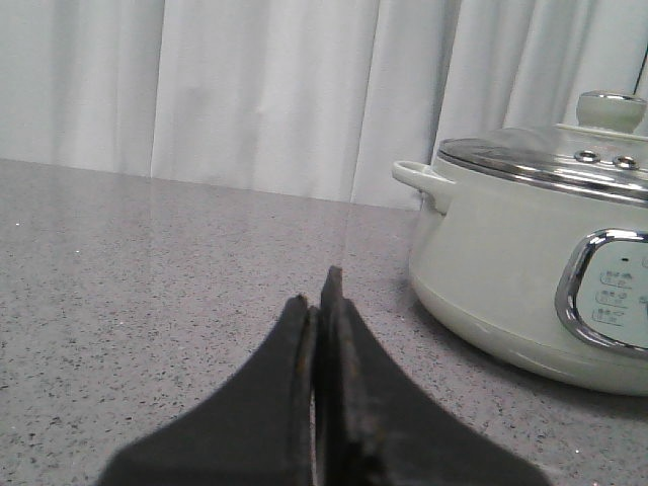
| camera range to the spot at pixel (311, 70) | 74.5 centimetres |
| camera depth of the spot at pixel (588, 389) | 33.1 centimetres |
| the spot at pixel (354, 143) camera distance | 77.2 centimetres |
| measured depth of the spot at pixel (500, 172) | 31.9 centimetres |
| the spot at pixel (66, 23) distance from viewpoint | 71.6 centimetres |
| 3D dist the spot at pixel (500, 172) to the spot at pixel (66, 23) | 67.3 centimetres |
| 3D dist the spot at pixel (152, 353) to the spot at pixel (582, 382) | 26.6 centimetres |
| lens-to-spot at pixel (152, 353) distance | 30.8 centimetres |
